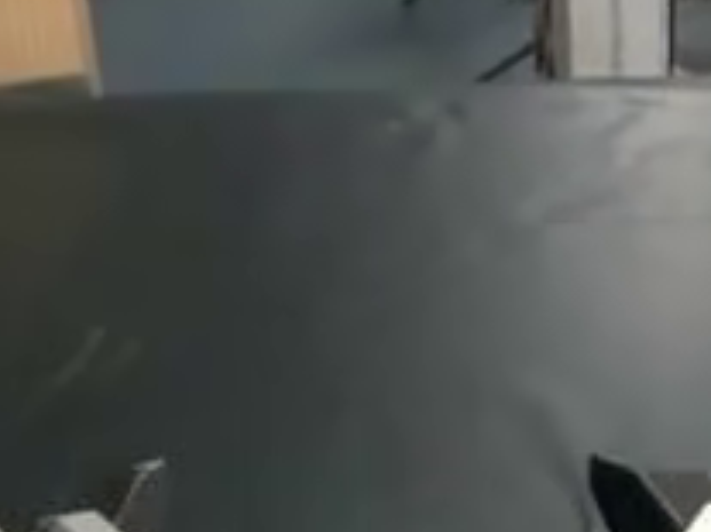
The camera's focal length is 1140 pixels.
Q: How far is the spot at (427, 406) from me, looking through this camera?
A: Along the camera's viewing axis, the spot at (427, 406) is 15.1 inches out.
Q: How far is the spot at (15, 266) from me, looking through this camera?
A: Along the camera's viewing axis, the spot at (15, 266) is 19.6 inches out.
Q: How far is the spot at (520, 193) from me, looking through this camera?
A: Along the camera's viewing axis, the spot at (520, 193) is 20.1 inches out.
